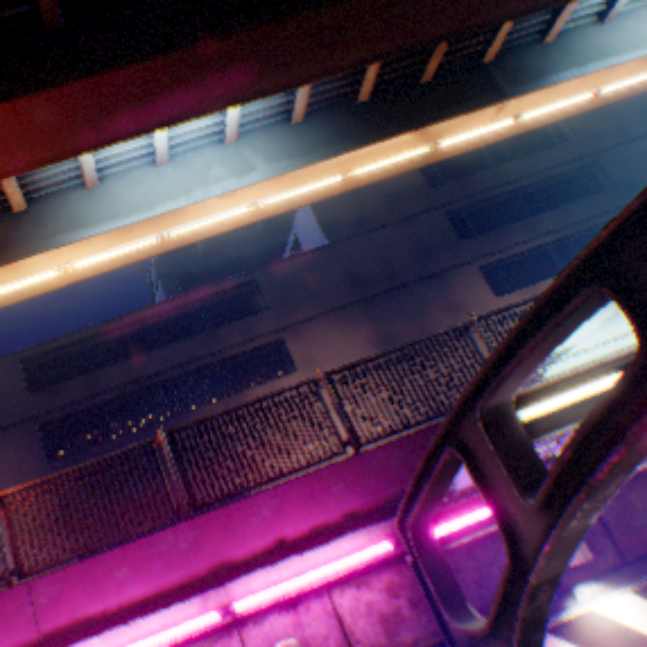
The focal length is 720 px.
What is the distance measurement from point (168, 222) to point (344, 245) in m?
18.5

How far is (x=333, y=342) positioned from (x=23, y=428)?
544 inches

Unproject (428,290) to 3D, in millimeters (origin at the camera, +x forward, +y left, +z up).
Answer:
(34568, -4413, 1726)

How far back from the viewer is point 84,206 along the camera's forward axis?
15.9m

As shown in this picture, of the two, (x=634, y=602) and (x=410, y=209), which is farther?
(x=410, y=209)

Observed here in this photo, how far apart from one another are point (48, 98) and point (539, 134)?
33.0 m

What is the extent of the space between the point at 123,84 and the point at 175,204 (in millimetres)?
5087

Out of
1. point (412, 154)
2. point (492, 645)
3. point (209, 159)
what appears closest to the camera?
point (492, 645)

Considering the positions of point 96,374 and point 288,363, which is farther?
point 288,363

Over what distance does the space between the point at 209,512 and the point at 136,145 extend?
9235mm

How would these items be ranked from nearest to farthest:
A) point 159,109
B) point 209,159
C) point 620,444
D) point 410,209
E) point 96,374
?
point 620,444
point 159,109
point 209,159
point 96,374
point 410,209

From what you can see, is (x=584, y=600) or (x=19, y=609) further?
(x=584, y=600)

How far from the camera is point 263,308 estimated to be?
112 ft

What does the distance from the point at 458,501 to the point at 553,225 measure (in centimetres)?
2971

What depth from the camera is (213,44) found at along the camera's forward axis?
37.7 feet

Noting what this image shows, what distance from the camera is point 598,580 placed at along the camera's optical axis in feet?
34.2

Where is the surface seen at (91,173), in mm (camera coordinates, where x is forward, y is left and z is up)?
(15499, 5261, 3425)

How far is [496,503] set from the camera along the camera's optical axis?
669cm

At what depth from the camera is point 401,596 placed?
9.89 meters

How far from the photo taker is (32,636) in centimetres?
894

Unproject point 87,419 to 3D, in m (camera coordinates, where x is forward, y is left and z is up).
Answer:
(30.96, 10.37, -4.13)

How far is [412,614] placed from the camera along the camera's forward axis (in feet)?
32.3

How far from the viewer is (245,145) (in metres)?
17.1
